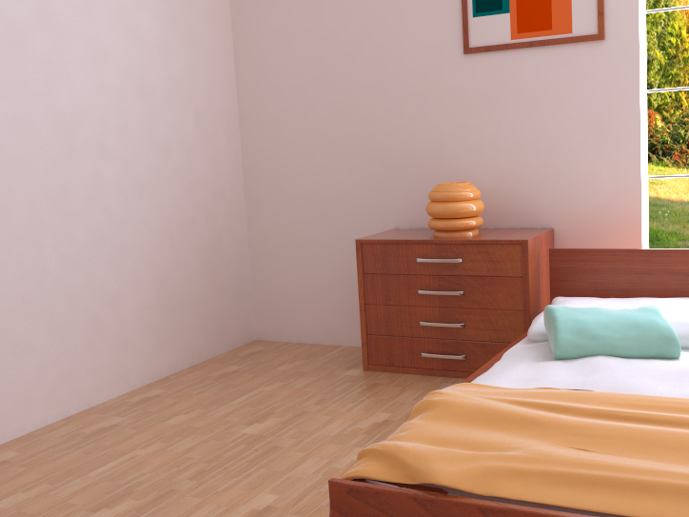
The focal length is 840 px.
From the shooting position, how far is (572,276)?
11.7 feet

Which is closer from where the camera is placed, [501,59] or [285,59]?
[501,59]

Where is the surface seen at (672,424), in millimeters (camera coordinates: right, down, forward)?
(801, 404, 2040)

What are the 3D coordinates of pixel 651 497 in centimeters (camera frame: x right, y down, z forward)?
(62, 48, 169)

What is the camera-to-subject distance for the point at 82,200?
3599mm

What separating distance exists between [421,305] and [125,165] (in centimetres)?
147

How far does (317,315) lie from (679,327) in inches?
81.9

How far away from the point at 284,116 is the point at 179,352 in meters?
1.33

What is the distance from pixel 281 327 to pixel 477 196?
145 cm

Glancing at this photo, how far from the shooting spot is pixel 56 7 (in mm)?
3465

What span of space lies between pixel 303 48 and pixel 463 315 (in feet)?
5.41

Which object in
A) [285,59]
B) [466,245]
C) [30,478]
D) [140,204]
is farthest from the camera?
[285,59]

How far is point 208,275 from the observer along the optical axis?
172 inches

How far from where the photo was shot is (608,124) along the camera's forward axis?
3.66 m

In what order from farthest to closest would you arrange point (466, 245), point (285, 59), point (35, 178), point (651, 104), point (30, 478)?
point (651, 104), point (285, 59), point (466, 245), point (35, 178), point (30, 478)

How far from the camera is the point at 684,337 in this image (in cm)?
286

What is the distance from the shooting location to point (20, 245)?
10.9 feet

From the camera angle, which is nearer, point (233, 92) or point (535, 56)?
point (535, 56)

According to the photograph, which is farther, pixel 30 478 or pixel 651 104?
pixel 651 104

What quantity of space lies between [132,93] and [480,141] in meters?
1.61

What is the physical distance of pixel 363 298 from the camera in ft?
12.8

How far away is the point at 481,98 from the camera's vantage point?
12.8 ft

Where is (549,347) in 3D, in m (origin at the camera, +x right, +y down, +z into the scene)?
(0.71, 0.31, 2.90)
